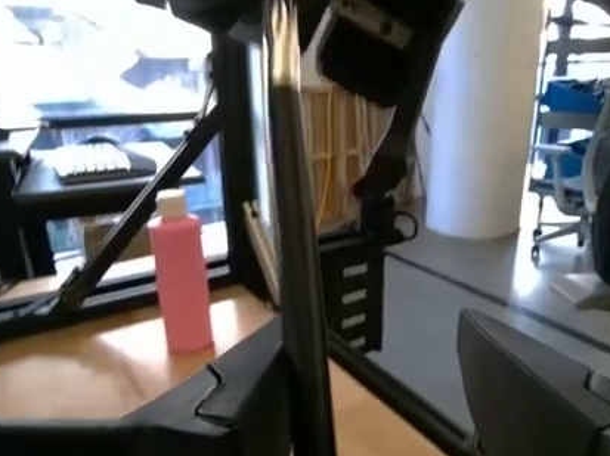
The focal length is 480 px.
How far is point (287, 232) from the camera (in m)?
0.09
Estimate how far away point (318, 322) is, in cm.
8.5
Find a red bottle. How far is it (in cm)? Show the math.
Location: (179, 261)
Edges: (169, 191), (192, 350)
Size in the image = sqrt((192 - 169)^2 + (350 - 191)^2) = 161 px
Actual size: about 16.5 cm
Depth = focal length * actual size / size in the image = 480 * 16.5 / 161 = 49.2 cm
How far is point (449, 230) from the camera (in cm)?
358.1
